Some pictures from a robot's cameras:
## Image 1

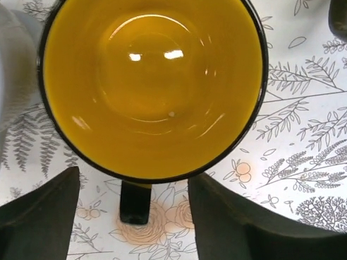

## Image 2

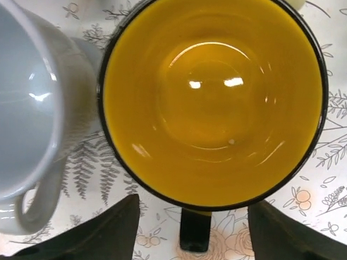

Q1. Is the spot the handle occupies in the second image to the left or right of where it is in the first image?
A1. Right.

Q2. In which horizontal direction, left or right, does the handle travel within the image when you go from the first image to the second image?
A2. Right.

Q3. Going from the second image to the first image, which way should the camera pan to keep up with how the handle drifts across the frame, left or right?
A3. Left.

